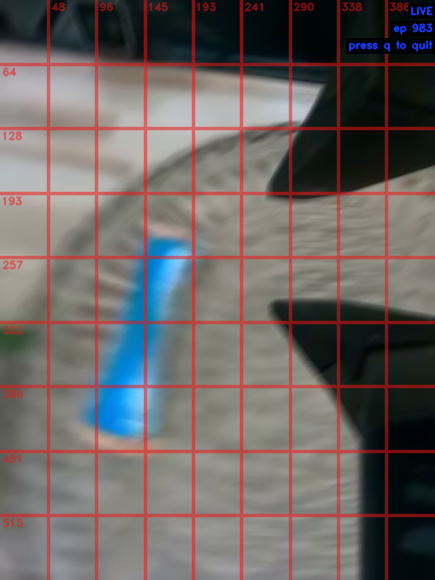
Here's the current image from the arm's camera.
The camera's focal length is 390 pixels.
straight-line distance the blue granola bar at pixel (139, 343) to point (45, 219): 0.129 meters
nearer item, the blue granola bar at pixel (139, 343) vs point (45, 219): The blue granola bar at pixel (139, 343)
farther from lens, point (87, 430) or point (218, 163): Point (218, 163)
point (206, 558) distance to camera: 0.206 meters
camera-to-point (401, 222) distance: 0.262 meters
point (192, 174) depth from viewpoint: 0.286 meters
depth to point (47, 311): 0.258 meters
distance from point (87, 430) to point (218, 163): 0.200 meters
